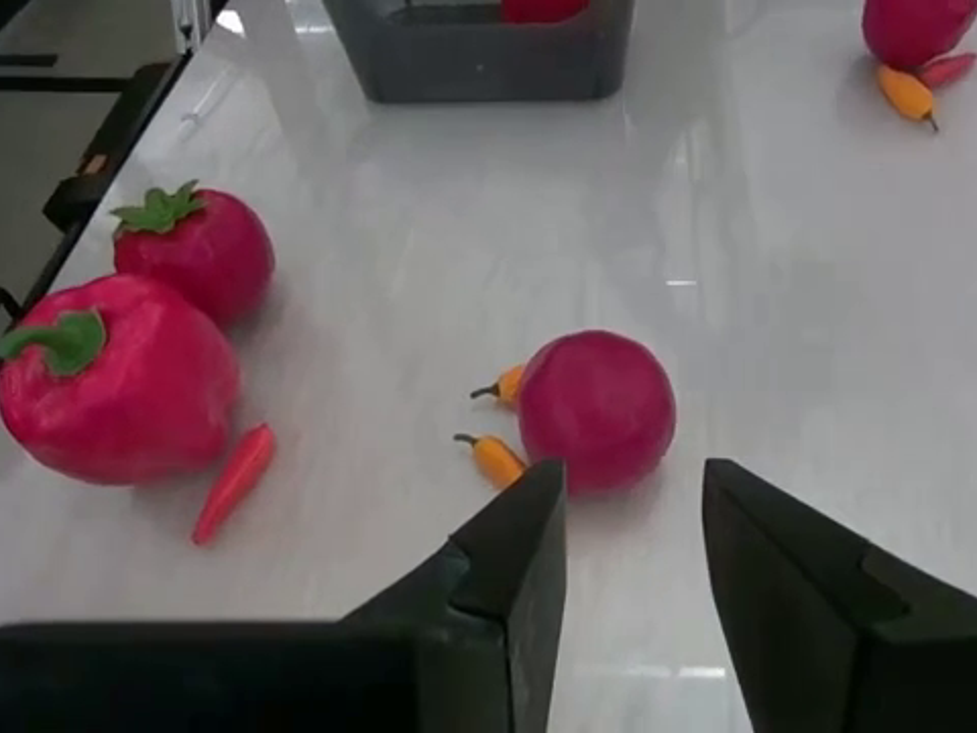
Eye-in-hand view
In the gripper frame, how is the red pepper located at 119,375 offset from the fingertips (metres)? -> left 0.181, down 0.031, forward 0.129
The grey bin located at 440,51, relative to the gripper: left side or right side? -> left
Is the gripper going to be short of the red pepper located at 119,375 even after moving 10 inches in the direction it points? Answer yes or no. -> no
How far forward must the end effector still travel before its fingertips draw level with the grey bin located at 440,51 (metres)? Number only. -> 0.357
